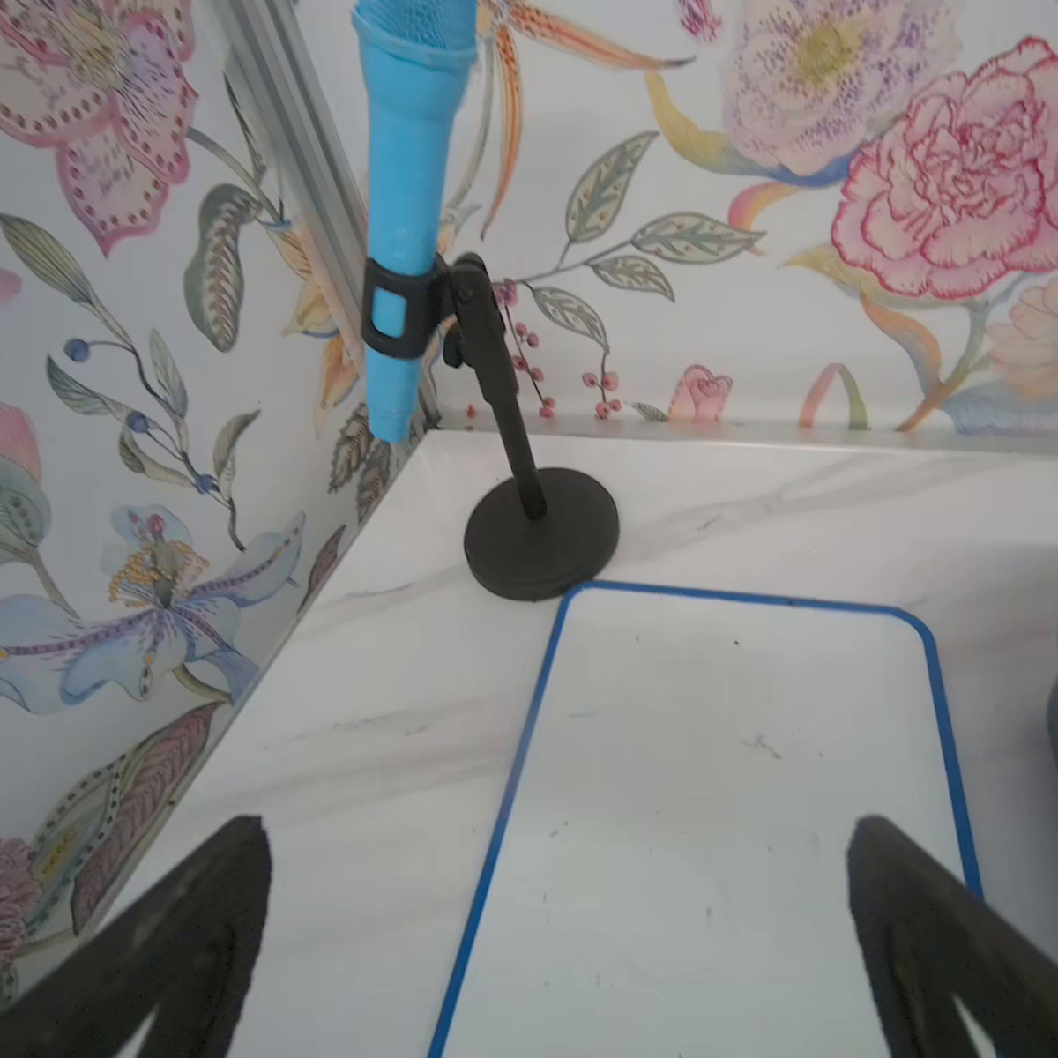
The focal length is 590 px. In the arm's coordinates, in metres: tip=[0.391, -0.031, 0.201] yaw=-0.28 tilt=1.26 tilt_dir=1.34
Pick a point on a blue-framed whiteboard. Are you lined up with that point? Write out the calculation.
Blue-framed whiteboard: pixel (713, 778)
Where the gripper would land, going straight down: (646, 1028)
Gap right in the image ≈ 0.042 m
Gap up in the image ≈ 0.089 m
Image right, in the arm's axes = (cos(yaw), sin(yaw)) = (cos(-0.28), sin(-0.28)) = (0.961, -0.276)
Image up, in the arm's axes = (-sin(yaw), cos(yaw)) = (0.276, 0.961)
Move = gap right · image right + gap up · image up = 0.042 · (0.961, -0.276) + 0.089 · (0.276, 0.961) = (0.065, 0.074) m
New position = tip + move = (0.391, -0.031) + (0.065, 0.074) = (0.456, 0.043) m
Length of the move = √(0.065² + 0.074²) = 0.098 m
Lined up (within 0.02 m)? 0.098 ≥ 0.02, so no
